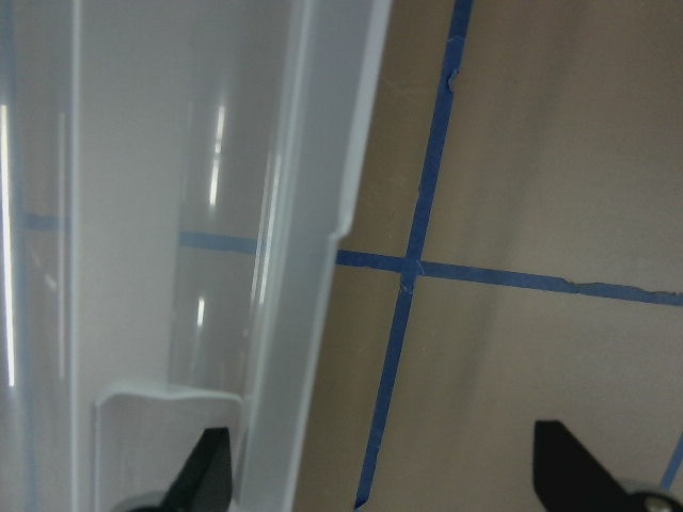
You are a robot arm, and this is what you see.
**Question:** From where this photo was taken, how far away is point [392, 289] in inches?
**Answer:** 12.7

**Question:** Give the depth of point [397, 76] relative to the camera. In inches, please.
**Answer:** 11.1

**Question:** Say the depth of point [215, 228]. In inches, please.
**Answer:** 11.9

